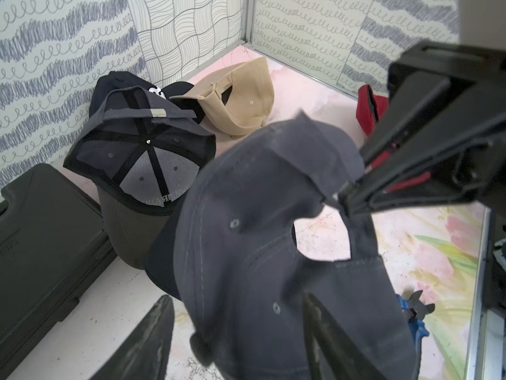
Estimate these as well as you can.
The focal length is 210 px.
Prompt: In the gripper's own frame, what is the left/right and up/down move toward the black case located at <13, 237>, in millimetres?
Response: 298 millimetres to the left, 98 millimetres down

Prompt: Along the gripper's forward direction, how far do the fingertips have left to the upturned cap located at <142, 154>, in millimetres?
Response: Around 327 millimetres

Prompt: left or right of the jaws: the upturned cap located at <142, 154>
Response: Left

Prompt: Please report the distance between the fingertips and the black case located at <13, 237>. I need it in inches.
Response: Around 13.9 inches

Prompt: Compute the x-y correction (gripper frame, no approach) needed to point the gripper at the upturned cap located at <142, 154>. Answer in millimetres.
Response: 182 millimetres to the left, 48 millimetres down

